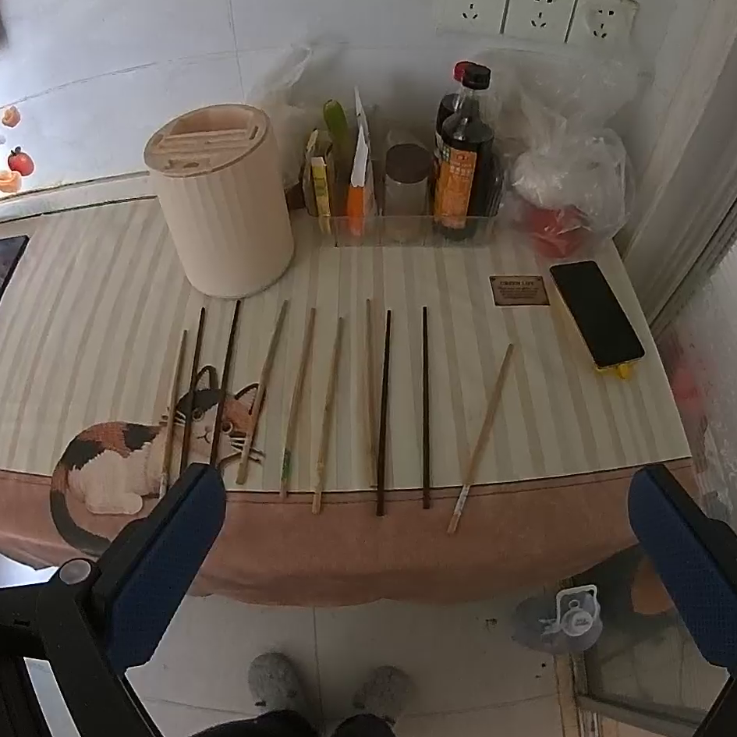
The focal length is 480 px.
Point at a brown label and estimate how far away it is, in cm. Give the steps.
Pixel: (510, 291)
Opposite edges: (492, 291), (545, 291)
Size in pixels = 545 - 492 = 53 px
True size ≈ 7.3 cm
Distance = focal length × true size / size in pixels = 480 × 7.3 / 53 = 66.1 cm
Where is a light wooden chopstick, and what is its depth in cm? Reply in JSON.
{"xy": [471, 470], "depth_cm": 48.0}
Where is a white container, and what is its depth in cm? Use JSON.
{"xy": [211, 164], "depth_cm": 42.2}
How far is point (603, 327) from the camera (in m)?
0.57
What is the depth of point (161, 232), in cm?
62.8
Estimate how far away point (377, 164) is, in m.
0.63
